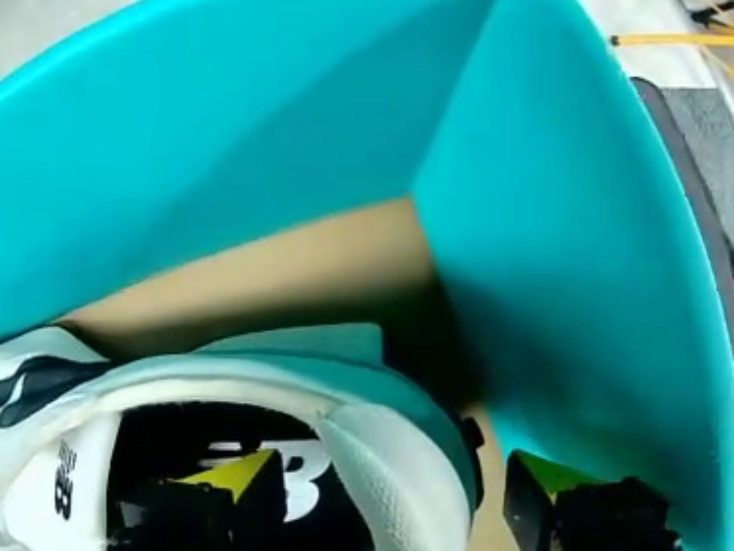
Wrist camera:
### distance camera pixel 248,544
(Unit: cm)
7.6

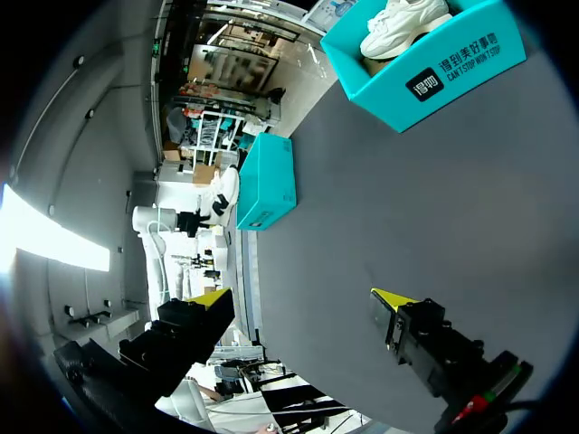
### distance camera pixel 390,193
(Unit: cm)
33.6

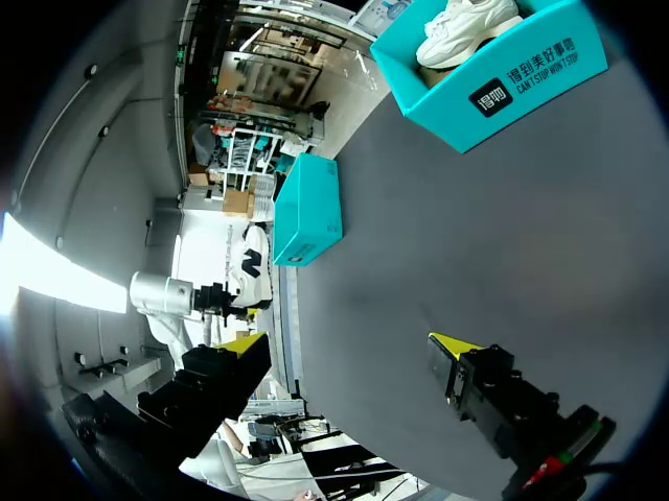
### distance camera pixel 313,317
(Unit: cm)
83.3

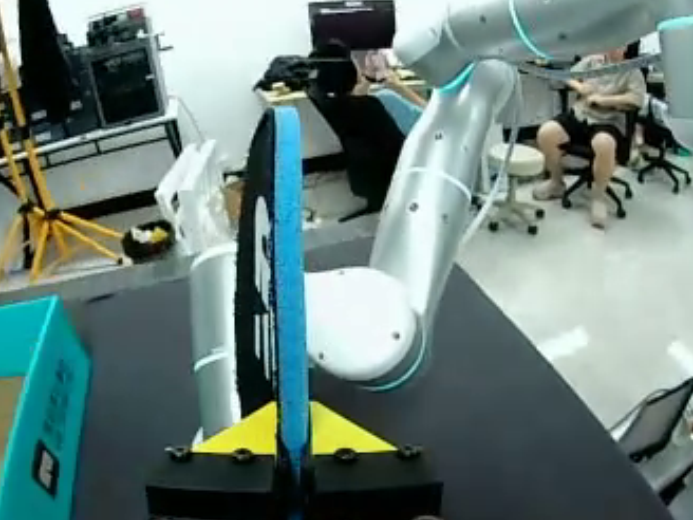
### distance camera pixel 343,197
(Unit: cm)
285.0

